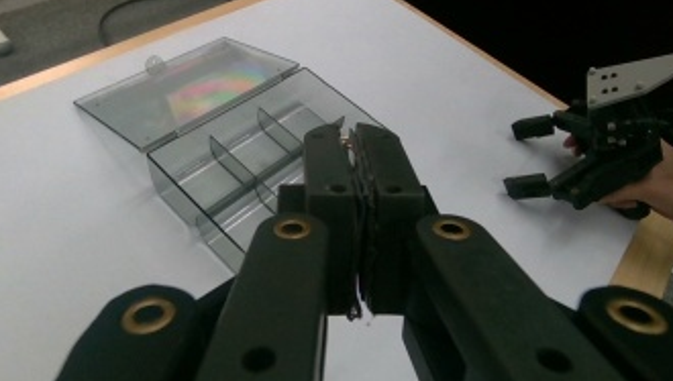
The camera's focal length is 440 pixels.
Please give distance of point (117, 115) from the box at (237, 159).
approx 5.1 inches
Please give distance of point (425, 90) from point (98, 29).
approx 52.7 inches
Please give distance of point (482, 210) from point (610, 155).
approx 4.7 inches
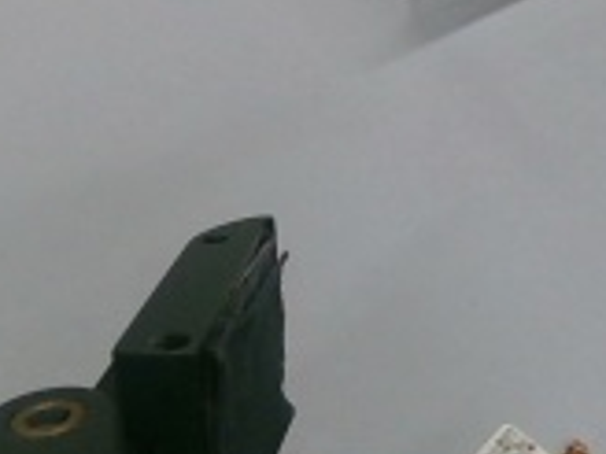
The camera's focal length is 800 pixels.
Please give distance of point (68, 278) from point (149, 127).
approx 1.9 inches
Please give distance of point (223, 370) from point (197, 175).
approx 5.1 inches
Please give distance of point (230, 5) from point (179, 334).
approx 6.9 inches
